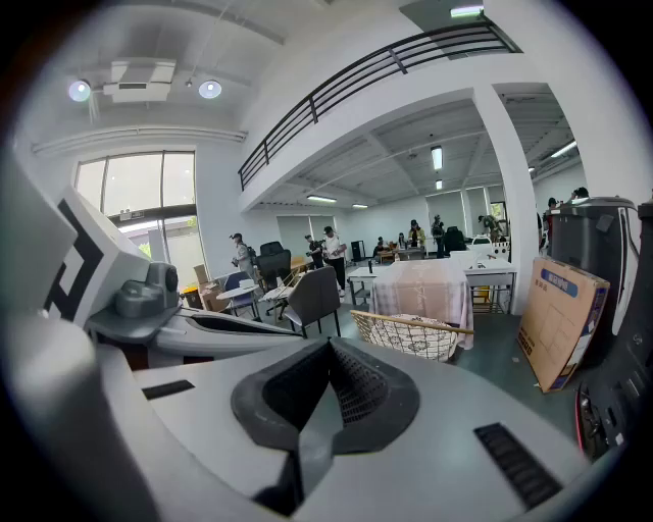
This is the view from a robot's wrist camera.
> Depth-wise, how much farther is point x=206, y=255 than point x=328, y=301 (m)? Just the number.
1.98
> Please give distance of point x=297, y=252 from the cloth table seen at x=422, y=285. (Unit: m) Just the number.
4.70
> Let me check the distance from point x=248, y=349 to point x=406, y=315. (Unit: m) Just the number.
0.94
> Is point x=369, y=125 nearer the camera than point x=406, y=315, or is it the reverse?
point x=406, y=315
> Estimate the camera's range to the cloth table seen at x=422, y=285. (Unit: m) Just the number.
0.85
